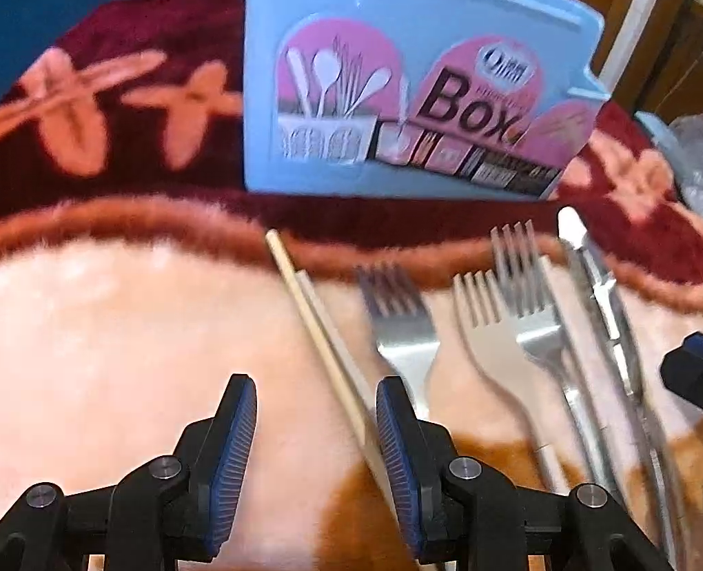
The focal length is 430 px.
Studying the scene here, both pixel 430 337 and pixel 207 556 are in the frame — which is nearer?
pixel 207 556

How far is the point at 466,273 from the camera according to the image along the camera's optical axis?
187 mm

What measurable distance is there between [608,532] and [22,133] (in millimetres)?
323

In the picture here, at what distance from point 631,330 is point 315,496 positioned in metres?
0.17

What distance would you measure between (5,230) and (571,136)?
0.975 feet

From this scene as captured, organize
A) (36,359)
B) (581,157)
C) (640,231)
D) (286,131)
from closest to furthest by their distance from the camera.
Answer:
1. (36,359)
2. (286,131)
3. (640,231)
4. (581,157)

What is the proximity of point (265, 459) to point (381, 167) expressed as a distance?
13.8cm

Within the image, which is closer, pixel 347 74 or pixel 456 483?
pixel 456 483

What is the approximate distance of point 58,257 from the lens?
0.15 metres

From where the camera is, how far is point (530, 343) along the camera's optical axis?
0.563ft

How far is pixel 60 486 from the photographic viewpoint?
10.7cm

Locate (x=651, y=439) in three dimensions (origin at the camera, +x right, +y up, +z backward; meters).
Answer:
(0.140, -0.071, -0.151)

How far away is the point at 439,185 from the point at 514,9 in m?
0.10

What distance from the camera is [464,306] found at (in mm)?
176

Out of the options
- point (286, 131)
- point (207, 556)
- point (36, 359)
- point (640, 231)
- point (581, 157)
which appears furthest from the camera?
point (581, 157)

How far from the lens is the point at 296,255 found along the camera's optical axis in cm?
17.8

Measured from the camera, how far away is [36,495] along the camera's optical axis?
0.201ft

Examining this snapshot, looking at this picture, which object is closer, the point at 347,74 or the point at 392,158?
the point at 347,74

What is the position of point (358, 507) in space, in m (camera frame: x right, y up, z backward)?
(0.003, -0.072, -0.126)

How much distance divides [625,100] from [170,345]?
57.82 inches

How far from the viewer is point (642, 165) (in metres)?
0.31

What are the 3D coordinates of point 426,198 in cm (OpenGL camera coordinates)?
(3.9, 4.5, -21.5)

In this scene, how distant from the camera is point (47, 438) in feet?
0.38
